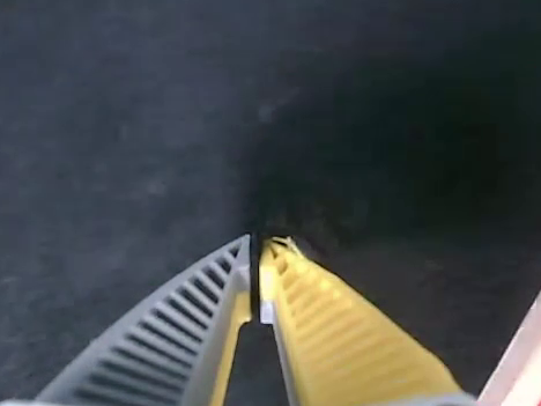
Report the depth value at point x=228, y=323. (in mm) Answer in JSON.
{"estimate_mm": 105}
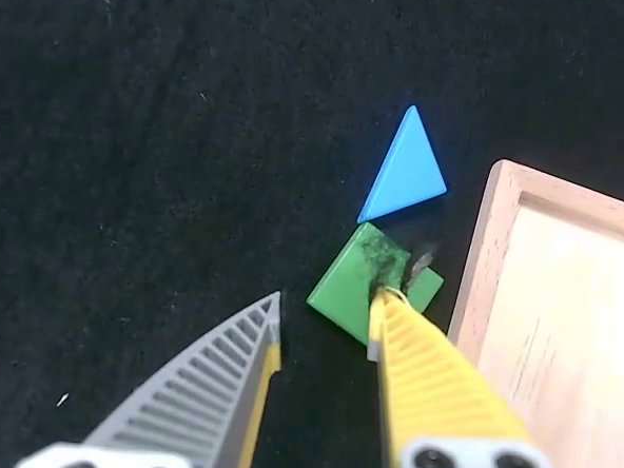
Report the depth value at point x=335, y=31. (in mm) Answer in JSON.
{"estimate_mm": 173}
